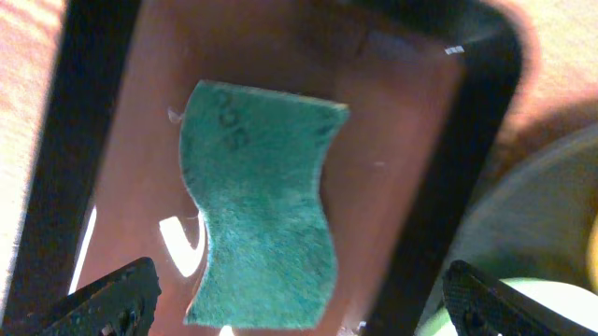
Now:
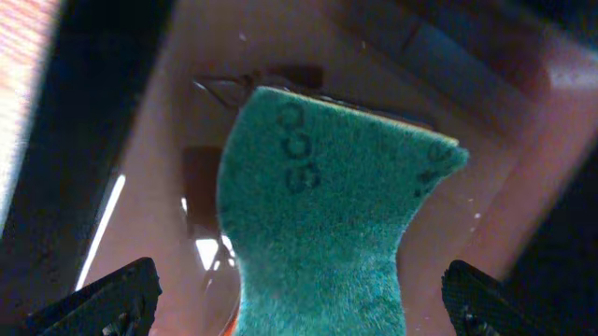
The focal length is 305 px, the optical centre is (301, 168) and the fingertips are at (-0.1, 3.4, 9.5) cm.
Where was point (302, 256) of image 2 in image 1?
[244, 195]
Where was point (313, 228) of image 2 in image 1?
[249, 174]
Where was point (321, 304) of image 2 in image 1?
[264, 232]
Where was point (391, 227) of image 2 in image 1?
[305, 170]
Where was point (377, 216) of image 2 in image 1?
[293, 162]
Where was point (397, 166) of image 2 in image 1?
[299, 125]
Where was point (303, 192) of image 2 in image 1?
[238, 150]
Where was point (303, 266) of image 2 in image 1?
[246, 203]
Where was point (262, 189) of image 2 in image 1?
[209, 151]
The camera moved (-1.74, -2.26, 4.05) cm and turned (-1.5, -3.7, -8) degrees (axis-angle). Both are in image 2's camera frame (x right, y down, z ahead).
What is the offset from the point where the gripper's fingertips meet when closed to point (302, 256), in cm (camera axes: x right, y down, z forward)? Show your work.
Same point in image 1: (244, 195)
Lens distortion: small
Without the rotation = (244, 195) rotated by (1.5, 3.7, 8) degrees = (262, 180)
Disparity in y = 180 − 256 = -76 px
Pixels from centre = 180 − 168 = 12 px
Depth = (focal length × move down − pixels from centre × move ahead) ÷ disparity = (305 × (-2.26) − 12 × 4.05) ÷ (-76) = (-689.3 − 48.6) ÷ (-76) = -737.9 ÷ (-76) = 9.7 cm
Right of the camera = (x − centre x) × depth ÷ focal length = (302 − 301) × 9.7 ÷ 305 = 0.0 cm
Down from the camera = (y − centre y) × depth ÷ focal length = (256 − 168) × 9.7 ÷ 305 = 2.8 cm
From the fingertips = (right, down, depth) − fingertips = (0.0, 2.8, 9.7) − (-0.1, 3.4, 9.5) = (0.1, -0.6, 0.2) cm
Is that point where the fingertips would close? yes
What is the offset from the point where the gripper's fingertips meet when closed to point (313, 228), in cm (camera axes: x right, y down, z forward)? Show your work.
Same point in image 1: (249, 174)
Lens distortion: small
Without the rotation = (249, 174) rotated by (1.5, 3.7, 8) degrees = (269, 160)
Disparity in y = 160 − 228 = -68 px
Pixels from centre = 160 − 168 = -8 px
Depth = (focal length × move down − pixels from centre × move ahead) ÷ disparity = (305 × (-2.26) − (-8) × 4.05) ÷ (-68) = (-689.3 − (-32.4)) ÷ (-68) = -656.9 ÷ (-68) = 9.7 cm
Right of the camera = (x − centre x) × depth ÷ focal length = (313 − 301) × 9.7 ÷ 305 = 0.4 cm
Down from the camera = (y − centre y) × depth ÷ focal length = (228 − 168) × 9.7 ÷ 305 = 1.9 cm
From the fingertips = (right, down, depth) − fingertips = (0.4, 1.9, 9.7) − (-0.1, 3.4, 9.5) = (0.5, -1.5, 0.2) cm
Is that point where the fingertips would close? maybe
